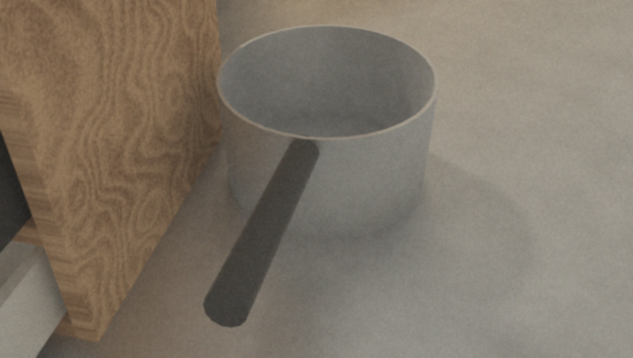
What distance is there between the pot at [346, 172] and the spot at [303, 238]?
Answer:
2.9 in
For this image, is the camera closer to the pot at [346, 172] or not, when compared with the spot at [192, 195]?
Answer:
Yes
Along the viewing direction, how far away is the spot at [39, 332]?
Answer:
16.1 in
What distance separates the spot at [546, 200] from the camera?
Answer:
21.3 in
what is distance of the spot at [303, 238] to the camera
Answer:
20.0 in
